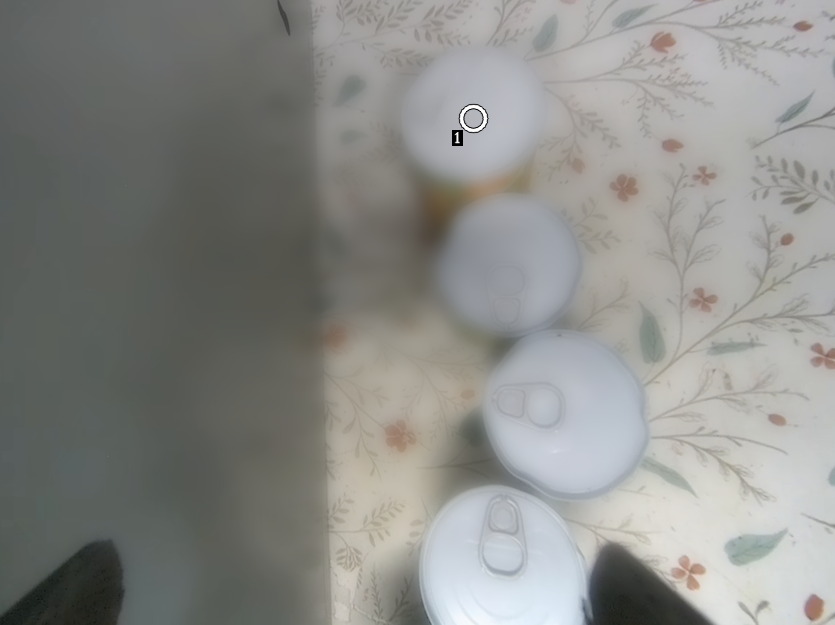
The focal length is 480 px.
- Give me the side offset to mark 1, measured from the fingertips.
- Right by 0.066 meters.
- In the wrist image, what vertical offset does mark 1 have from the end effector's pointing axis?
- Up by 0.053 meters.
